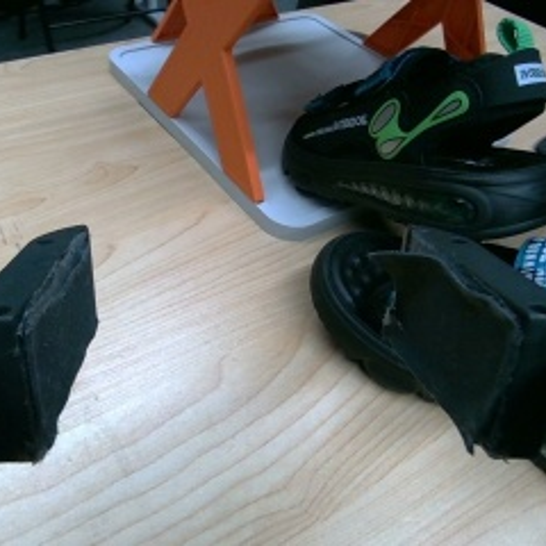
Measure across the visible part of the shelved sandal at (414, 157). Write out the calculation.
Actual size ≈ 12.5 cm
Opposite edges: (305, 192), (530, 120)
Apparent size = √((530 - 305)² + (192 - 120)²) = 236 px
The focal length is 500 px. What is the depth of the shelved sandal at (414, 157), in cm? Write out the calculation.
Depth = focal length · actual size / apparent size = 500 · 12.5 / 236 = 26.5 cm
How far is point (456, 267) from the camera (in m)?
0.09
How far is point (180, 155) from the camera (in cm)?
35.3
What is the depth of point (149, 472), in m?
0.21
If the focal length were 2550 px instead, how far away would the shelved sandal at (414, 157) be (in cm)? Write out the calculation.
Depth = focal length · actual size / apparent size = 2550 · 12.5 / 236 = 135.1 cm
